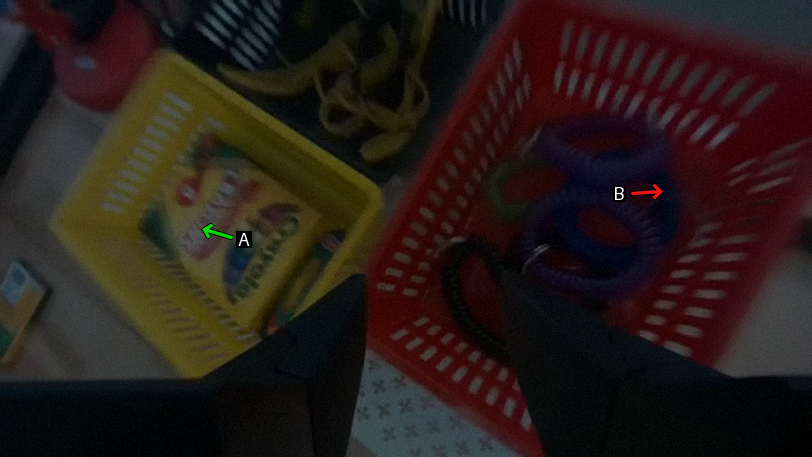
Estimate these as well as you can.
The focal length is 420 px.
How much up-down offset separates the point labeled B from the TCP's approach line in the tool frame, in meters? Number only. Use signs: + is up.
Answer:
+0.010
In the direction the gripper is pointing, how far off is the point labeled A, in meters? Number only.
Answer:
0.111
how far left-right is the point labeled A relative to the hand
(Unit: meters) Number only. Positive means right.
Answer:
-0.118
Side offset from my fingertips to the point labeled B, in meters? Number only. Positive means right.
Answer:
+0.095
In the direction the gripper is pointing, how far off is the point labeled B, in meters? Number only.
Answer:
0.069
